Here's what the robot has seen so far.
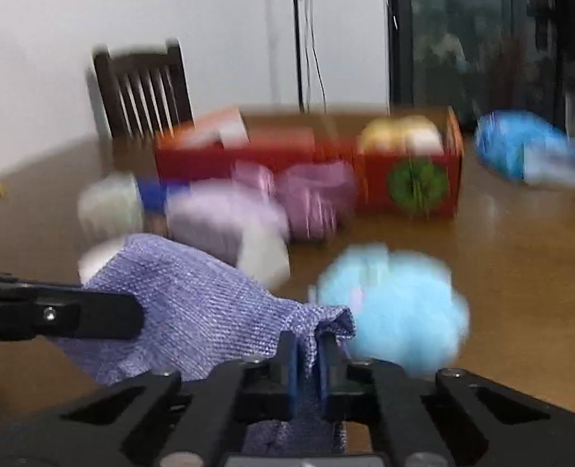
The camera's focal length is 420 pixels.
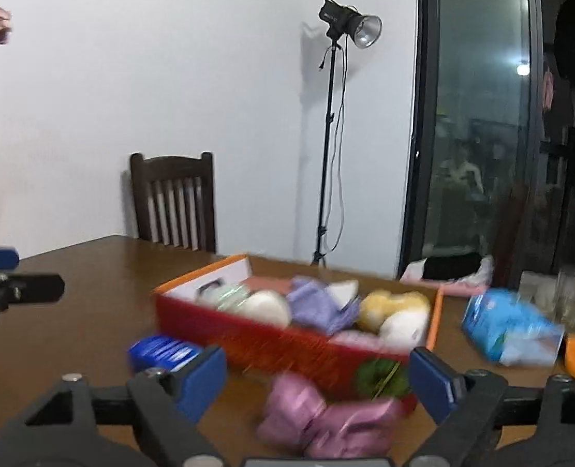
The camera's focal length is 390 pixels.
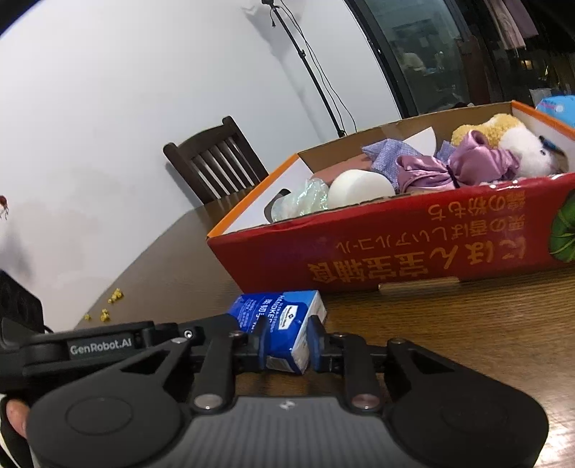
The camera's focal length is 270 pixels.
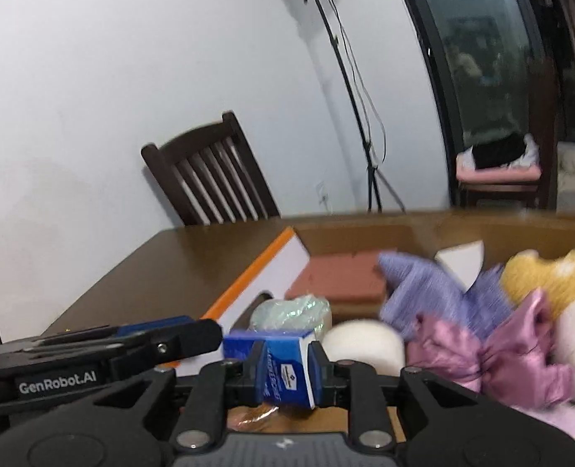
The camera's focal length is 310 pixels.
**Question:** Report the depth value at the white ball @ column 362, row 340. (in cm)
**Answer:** Approximately 17.8 cm

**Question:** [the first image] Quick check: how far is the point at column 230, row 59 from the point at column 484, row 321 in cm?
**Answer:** Approximately 165.6 cm

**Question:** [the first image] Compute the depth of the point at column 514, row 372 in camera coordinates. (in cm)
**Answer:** Approximately 19.0 cm

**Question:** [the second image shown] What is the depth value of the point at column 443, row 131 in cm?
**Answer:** Approximately 183.8 cm

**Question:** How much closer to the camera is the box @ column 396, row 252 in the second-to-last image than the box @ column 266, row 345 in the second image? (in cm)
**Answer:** 22.7 cm

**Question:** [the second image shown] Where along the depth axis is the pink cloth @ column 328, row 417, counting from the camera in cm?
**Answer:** Approximately 27.0 cm

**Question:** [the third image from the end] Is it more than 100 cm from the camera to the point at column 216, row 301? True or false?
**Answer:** False

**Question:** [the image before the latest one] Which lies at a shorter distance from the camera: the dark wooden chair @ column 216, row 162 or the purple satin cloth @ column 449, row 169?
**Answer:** The purple satin cloth

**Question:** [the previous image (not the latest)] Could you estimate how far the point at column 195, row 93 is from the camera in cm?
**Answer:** Approximately 88.5 cm

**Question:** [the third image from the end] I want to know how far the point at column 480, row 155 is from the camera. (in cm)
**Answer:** Approximately 178.6 cm

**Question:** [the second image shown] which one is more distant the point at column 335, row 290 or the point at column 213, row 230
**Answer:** The point at column 213, row 230

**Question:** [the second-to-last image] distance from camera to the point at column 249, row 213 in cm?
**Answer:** Approximately 26.7 cm

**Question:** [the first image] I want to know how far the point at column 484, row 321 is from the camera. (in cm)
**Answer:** Approximately 23.2 cm

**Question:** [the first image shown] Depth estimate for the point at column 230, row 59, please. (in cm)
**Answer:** Approximately 164.4 cm

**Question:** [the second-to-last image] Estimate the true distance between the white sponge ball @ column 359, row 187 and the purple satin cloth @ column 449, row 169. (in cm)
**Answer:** Approximately 8.2 cm

